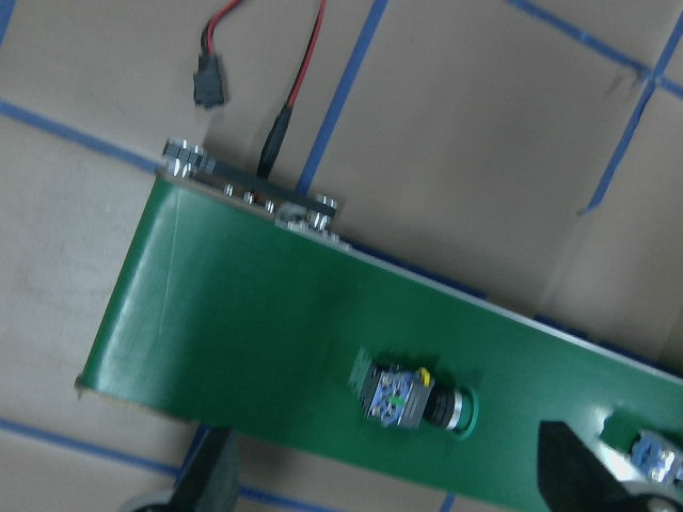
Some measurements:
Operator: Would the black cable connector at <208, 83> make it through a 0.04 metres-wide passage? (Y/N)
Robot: Y.
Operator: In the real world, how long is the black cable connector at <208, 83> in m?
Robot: Around 0.040 metres.
